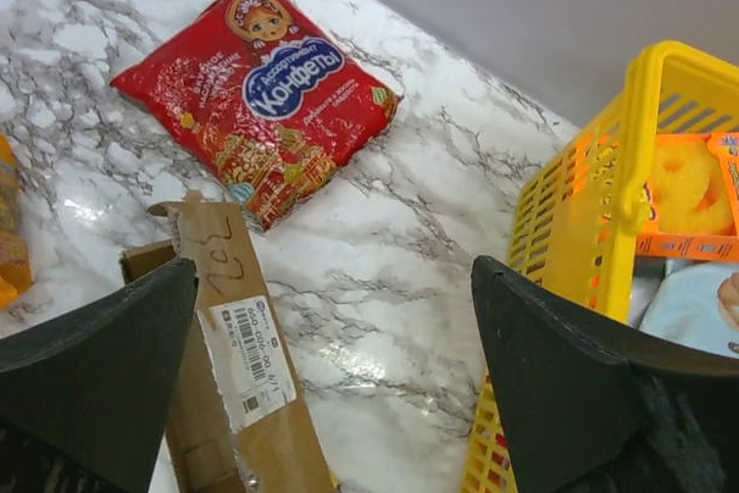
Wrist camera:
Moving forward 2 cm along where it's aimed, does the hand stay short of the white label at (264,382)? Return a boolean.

True

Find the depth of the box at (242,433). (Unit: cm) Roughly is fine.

28 cm.

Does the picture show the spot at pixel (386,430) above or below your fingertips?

Below.

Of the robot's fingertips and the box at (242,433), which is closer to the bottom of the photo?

The box at (242,433).

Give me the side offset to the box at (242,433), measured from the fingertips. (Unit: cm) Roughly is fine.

Left by 6 cm.

